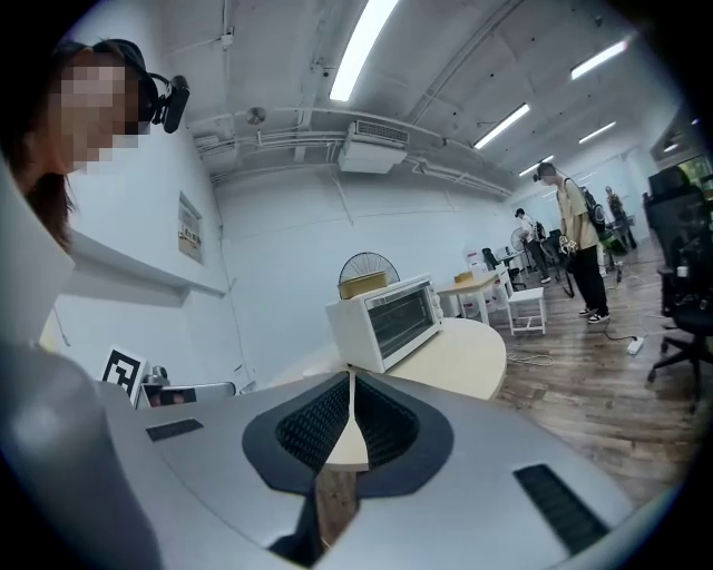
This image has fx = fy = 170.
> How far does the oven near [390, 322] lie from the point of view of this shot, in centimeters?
approximately 56.3 centimeters
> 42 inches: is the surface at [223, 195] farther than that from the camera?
yes
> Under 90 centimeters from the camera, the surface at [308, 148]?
no
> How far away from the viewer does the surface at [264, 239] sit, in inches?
approximately 75.5 inches
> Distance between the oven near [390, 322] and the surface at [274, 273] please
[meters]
approximately 1.755 meters
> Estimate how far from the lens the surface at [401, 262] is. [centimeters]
approximately 252.7 centimeters
